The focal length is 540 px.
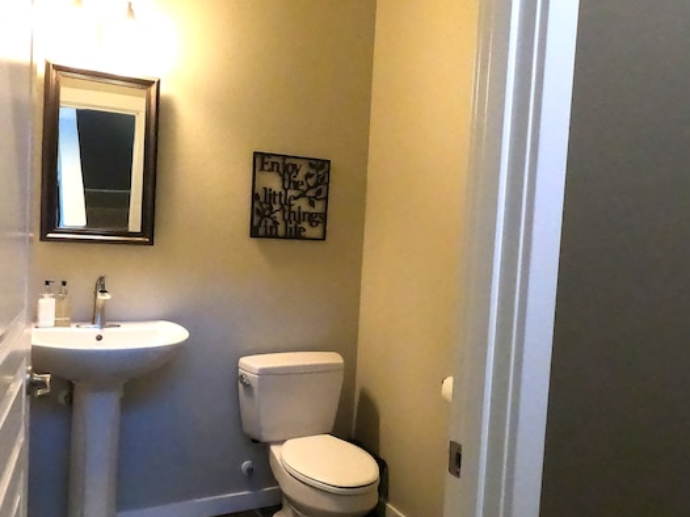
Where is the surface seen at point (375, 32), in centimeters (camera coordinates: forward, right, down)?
(256, 14, -107)

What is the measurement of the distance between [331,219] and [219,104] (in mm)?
721

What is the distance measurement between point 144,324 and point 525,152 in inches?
66.8

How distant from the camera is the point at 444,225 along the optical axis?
6.94ft

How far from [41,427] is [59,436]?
8 centimetres

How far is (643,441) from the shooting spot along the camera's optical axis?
0.91 meters

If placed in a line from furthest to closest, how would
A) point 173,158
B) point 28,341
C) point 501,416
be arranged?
point 173,158
point 28,341
point 501,416

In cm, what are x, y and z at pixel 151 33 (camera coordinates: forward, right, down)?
(206, -75, -87)

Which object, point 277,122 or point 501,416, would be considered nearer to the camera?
point 501,416

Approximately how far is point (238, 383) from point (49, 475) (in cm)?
79

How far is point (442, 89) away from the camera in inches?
84.0

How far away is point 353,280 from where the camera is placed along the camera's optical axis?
2618 mm

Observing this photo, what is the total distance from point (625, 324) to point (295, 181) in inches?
68.3

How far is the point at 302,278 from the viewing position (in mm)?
2465

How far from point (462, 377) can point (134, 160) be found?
5.49ft

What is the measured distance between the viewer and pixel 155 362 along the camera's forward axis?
1.81 metres

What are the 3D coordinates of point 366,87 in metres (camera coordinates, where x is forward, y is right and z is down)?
(2.57, 0.10, -0.82)

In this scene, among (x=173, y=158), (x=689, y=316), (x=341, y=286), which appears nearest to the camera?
(x=689, y=316)

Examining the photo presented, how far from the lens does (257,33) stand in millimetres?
2288

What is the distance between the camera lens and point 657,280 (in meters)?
0.90

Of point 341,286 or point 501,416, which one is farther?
point 341,286

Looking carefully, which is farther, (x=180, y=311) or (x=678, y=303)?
(x=180, y=311)

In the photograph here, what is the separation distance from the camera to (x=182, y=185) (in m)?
2.16
